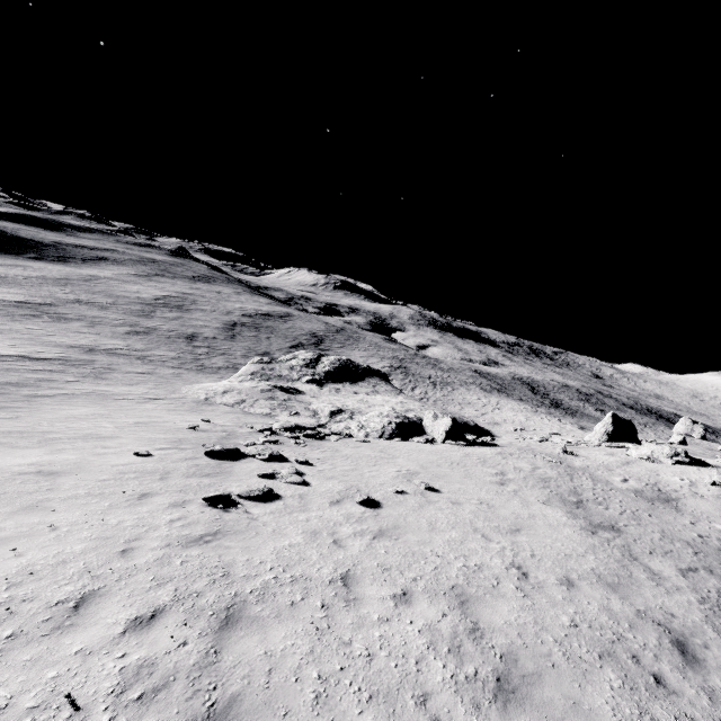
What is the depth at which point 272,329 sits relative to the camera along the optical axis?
78.9 meters

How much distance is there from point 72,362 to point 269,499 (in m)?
30.2

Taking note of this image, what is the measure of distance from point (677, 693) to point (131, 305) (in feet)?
263

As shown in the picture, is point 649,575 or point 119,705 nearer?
point 119,705

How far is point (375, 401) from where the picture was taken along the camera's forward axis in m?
35.2

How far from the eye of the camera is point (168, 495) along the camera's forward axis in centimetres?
955

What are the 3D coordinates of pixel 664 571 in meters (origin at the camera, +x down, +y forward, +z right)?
(5.44, 9.29, 7.82)

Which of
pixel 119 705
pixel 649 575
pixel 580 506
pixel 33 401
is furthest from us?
pixel 33 401

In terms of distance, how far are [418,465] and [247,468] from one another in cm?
745

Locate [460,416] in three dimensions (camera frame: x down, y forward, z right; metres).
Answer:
(5.70, 36.84, 10.19)

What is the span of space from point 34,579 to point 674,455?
28100 mm

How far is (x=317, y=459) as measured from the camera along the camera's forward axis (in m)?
15.2

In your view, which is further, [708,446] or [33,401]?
[708,446]

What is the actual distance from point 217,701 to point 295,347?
6726 centimetres

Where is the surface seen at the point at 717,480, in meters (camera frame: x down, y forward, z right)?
(6.07, 18.23, 18.03)

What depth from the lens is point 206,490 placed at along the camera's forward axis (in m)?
10.2

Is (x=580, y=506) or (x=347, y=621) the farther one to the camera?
(x=580, y=506)

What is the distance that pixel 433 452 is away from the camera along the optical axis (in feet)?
65.3

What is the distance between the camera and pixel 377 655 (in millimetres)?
5188

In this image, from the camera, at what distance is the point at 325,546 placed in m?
7.88

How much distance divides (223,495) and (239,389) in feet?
72.0

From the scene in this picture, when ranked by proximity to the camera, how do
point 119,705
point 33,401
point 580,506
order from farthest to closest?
1. point 33,401
2. point 580,506
3. point 119,705

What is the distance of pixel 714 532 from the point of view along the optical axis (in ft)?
41.8
